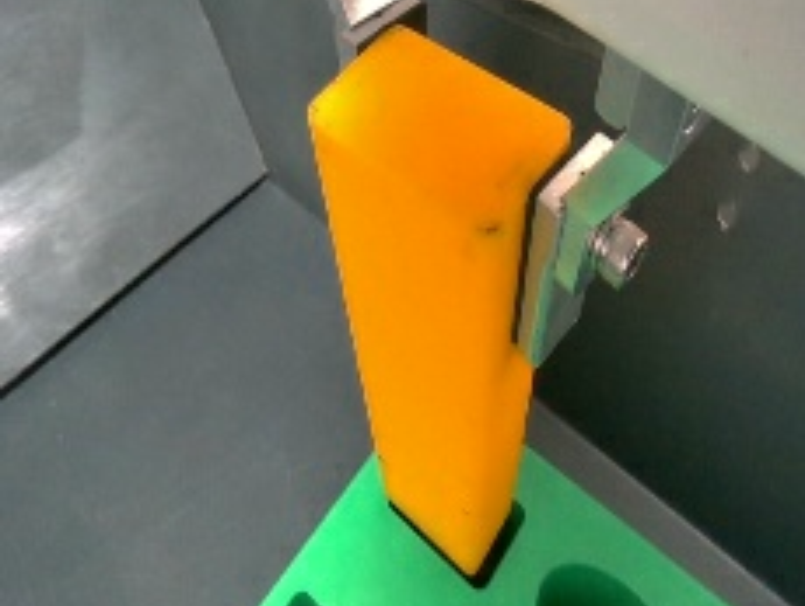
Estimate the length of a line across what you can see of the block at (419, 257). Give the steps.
Real size ≈ 14.2 cm
Opposite edges: (385, 485), (450, 52)
Size in pixels = √((450 − 385)² + (485 − 52)²) = 438 px
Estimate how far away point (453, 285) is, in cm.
12.3
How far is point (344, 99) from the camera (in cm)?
12.5
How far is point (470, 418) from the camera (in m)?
0.154
